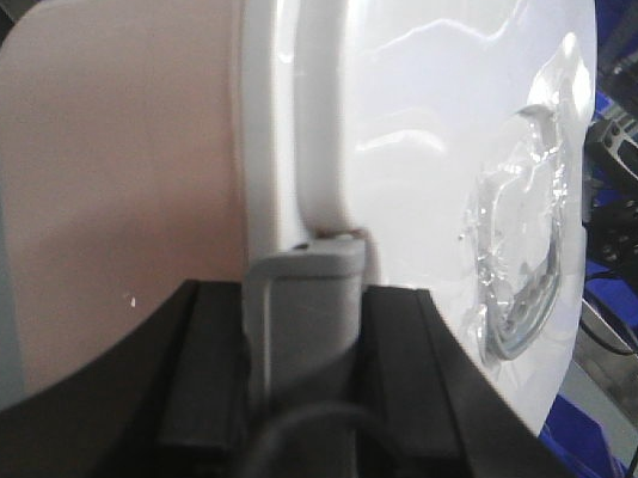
camera-to-point <235, 85> distance	4 in
sensor-to-point <106, 136> distance	5 in
true distance point <92, 83> to point <485, 237>	5 in
point <485, 237> depth value	7 in
Euclidean distance point <106, 136> to point <516, 373>	6 in
point <92, 83> camera distance	5 in
est. distance point <442, 149> to point <516, 325>	4 in
